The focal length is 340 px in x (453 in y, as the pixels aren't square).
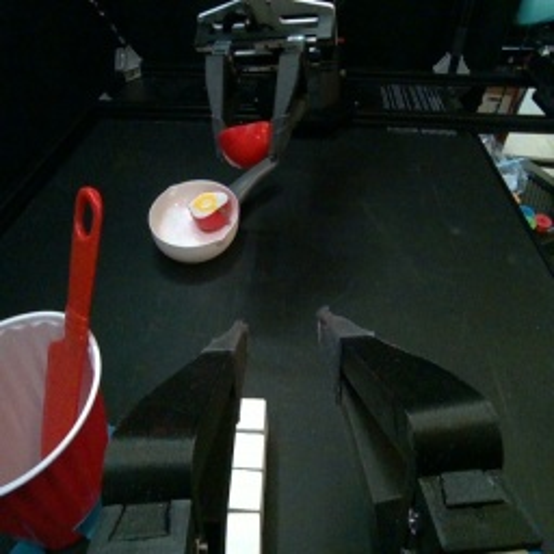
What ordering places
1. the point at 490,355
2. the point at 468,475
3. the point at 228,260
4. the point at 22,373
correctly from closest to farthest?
the point at 468,475, the point at 22,373, the point at 490,355, the point at 228,260

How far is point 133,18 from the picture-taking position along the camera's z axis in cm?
80.7

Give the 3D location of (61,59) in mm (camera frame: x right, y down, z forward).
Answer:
(-418, -319, 648)

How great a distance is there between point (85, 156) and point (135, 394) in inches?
16.72

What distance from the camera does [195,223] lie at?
1.540 feet

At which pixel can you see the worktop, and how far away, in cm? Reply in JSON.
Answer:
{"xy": [412, 239], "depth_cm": 46.5}

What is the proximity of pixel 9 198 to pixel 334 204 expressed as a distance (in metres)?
0.496

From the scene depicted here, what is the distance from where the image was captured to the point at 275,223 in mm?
488

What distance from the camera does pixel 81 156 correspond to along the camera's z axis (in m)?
0.611

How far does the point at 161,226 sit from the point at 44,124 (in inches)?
13.58

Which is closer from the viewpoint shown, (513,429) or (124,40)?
(513,429)

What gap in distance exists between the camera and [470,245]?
45.5cm

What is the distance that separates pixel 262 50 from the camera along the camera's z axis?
1.042 feet

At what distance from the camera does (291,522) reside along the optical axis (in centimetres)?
26.9

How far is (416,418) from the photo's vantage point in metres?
0.066

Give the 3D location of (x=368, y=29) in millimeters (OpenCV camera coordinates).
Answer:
(206, -425, 762)

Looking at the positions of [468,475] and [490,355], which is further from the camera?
[490,355]

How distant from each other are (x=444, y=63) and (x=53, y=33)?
843mm
